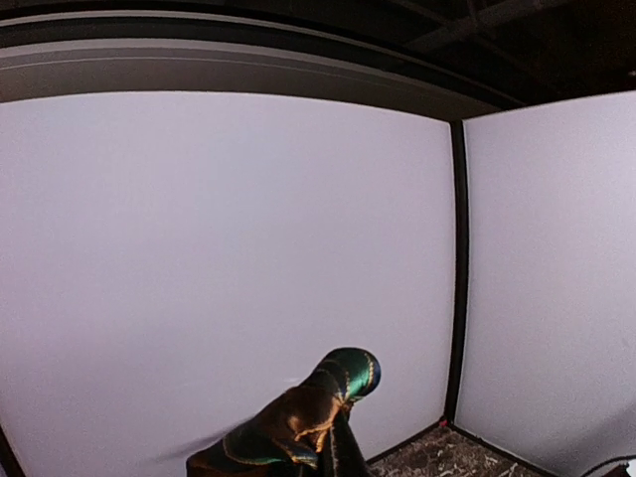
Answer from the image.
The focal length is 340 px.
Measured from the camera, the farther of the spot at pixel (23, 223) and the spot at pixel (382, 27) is the spot at pixel (382, 27).
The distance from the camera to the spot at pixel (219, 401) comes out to 0.613 m.
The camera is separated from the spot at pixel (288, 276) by 0.673 m.
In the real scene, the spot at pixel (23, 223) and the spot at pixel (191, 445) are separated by 0.532 m, point to point.
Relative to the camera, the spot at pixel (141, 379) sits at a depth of 0.539 m.
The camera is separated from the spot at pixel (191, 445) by 0.586 m.
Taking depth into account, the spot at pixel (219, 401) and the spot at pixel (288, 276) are 0.293 m apart.
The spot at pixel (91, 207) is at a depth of 0.488 m.
